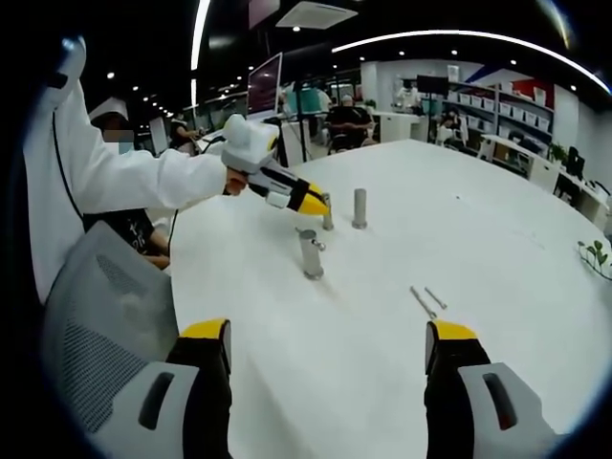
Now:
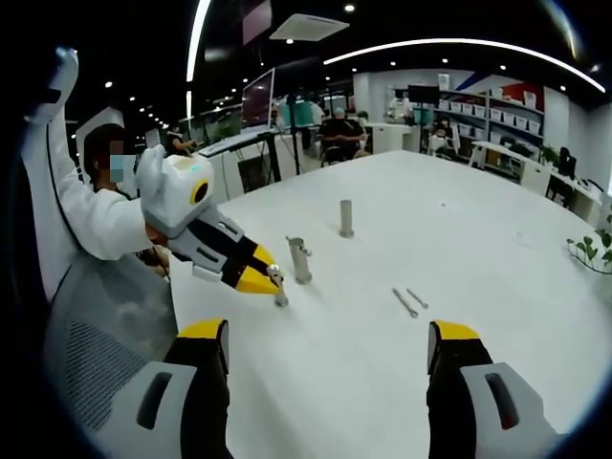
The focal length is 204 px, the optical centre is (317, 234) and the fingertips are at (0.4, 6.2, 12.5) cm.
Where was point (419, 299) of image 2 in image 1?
[438, 300]
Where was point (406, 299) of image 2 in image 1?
[425, 299]
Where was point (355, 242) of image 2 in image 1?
[368, 234]
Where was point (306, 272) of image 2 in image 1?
[317, 267]
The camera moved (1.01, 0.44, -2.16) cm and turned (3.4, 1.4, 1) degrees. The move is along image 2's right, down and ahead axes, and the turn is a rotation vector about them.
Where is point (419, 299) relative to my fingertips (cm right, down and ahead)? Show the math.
Match in image 1: (438, 300)
Lens distortion: too large to triangulate
Depth ≈ 22.6 cm
Right of the camera ≈ 12.9 cm
Down from the camera ≈ 8.3 cm
From the fingertips = (right, down, depth) - fingertips = (12.9, 8.3, 22.6) - (0.4, 6.2, 12.5) = (12.5, 2.1, 10.1) cm
Would closing now pinch that exact spot? no
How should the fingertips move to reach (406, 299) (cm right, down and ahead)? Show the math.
Match in image 1: (425, 299)
Lens distortion: too large to triangulate
Depth ≈ 23.1 cm
Right of the camera ≈ 11.3 cm
Down from the camera ≈ 8.3 cm
From the fingertips = (right, down, depth) - fingertips = (11.3, 8.3, 23.1) - (0.4, 6.2, 12.5) = (10.9, 2.1, 10.6) cm
Would closing now pinch that exact spot? no
